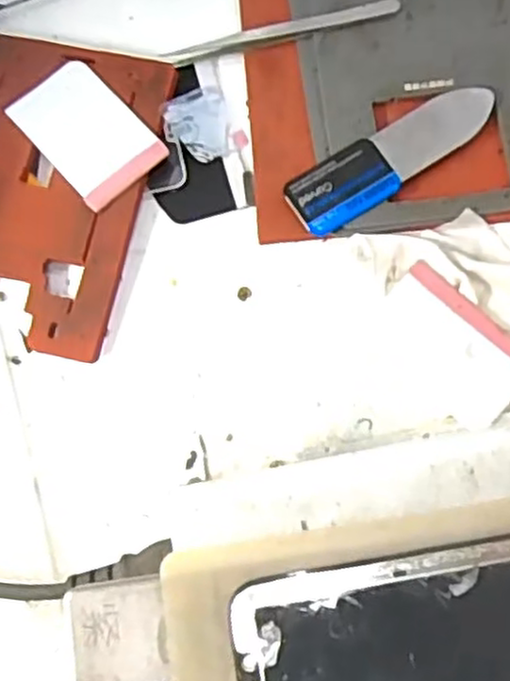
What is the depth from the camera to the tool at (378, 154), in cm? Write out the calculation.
Opposite edges: (296, 217), (494, 93)
True size across the line of sight ≈ 12.1 cm
Size in the image = √((494 − 296)² + (217 − 93)²) = 234 px
Focal length ≈ 710 px
Depth = focal length × true size / size in the image = 710 × 12.1 / 234 = 36.7 cm
